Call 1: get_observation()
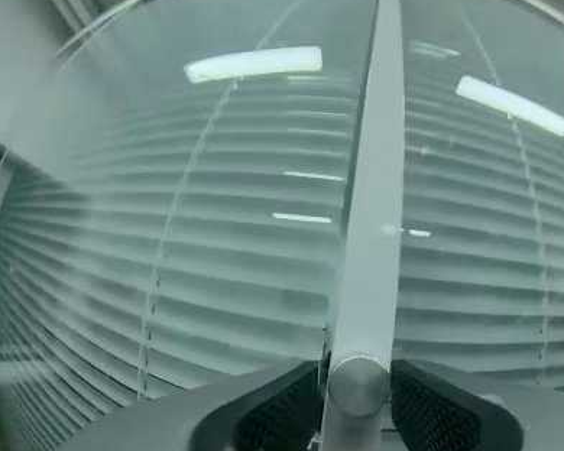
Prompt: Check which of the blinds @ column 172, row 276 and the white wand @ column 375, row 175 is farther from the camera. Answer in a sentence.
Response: It would be the blinds.

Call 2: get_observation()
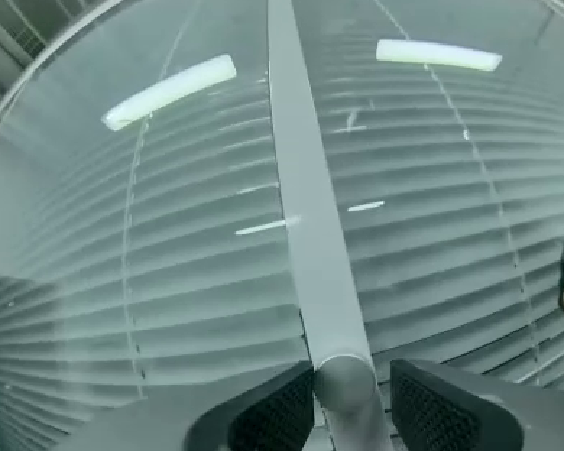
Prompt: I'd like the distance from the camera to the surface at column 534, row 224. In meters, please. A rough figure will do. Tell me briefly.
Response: 0.13m or so.

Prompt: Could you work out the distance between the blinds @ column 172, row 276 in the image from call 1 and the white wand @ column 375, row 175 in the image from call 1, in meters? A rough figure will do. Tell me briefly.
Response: Somewhere around 0.19m.

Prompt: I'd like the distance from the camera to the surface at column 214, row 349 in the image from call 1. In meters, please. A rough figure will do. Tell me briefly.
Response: Estimated at 0.16m.

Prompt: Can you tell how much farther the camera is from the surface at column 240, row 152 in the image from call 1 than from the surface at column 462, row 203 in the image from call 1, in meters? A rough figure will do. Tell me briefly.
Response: About 0.07m further away.

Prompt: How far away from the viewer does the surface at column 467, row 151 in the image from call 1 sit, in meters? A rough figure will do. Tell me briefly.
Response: Close to 0.18m.

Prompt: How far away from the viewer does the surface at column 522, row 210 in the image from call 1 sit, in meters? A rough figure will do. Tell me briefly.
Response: Estimated at 0.14m.

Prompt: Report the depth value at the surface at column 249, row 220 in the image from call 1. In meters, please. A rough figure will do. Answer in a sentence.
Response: It's about 0.20m away.

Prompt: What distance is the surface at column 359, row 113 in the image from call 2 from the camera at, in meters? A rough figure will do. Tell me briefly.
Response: About 0.21m from the camera.

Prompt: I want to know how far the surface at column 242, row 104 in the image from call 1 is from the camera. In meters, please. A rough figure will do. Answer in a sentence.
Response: I'd say 0.27m.

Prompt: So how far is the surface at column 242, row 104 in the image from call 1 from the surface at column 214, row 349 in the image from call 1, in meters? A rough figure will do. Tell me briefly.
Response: Just about 0.27m.

